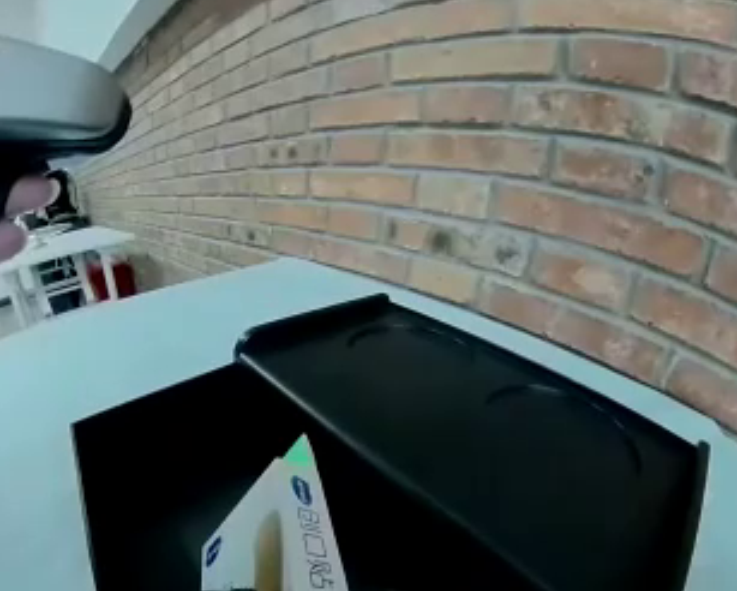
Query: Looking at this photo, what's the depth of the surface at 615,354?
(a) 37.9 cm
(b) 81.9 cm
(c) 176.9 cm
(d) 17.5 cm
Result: a
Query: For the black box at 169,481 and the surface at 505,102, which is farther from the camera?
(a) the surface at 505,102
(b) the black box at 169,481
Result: a
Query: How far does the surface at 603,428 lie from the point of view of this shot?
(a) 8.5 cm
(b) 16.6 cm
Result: b
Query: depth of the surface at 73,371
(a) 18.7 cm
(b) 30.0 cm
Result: b
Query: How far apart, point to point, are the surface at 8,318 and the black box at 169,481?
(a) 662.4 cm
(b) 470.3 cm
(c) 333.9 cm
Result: c
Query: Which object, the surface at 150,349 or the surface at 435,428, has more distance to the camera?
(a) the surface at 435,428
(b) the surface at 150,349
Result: b
